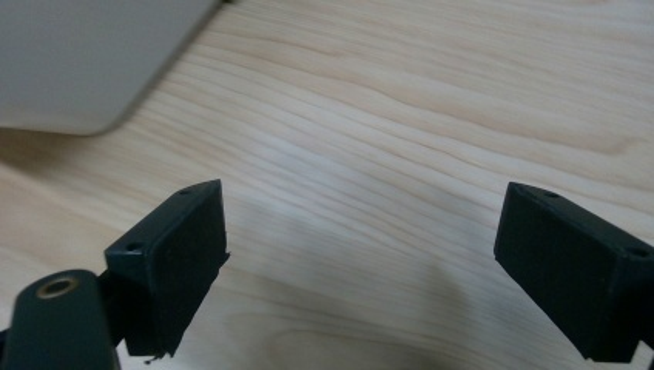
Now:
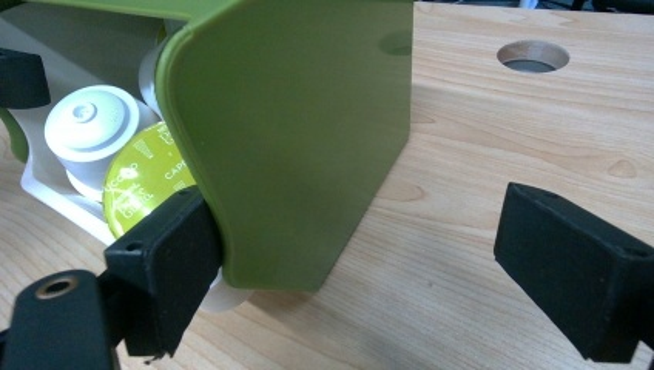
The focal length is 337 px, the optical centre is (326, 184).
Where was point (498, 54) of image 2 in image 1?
out of view
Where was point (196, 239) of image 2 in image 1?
on the gripper
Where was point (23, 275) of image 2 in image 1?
out of view
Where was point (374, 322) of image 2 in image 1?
[281, 16]
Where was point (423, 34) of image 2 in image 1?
out of view
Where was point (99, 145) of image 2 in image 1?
out of view
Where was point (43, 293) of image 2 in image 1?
on the gripper
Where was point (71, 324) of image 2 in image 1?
on the gripper
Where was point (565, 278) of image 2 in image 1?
on the gripper
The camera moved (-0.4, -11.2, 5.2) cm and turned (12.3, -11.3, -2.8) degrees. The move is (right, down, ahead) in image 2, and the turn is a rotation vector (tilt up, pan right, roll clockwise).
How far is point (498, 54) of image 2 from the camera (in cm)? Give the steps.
In image 1: out of view, so can't triangulate
Estimated depth ≈ 27.2 cm
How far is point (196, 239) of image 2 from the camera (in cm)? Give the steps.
In image 1: it moves with the camera, so can't triangulate
Estimated depth ≈ 7.1 cm
